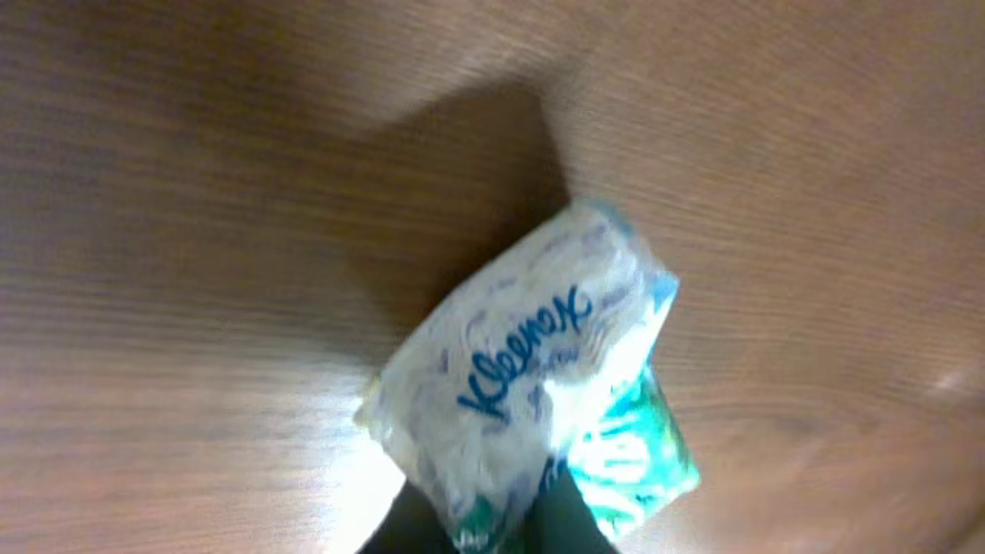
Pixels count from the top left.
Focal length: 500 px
lateral/vertical alignment correction for the tissue packet
In mm, please.
right: 4, then up: 25
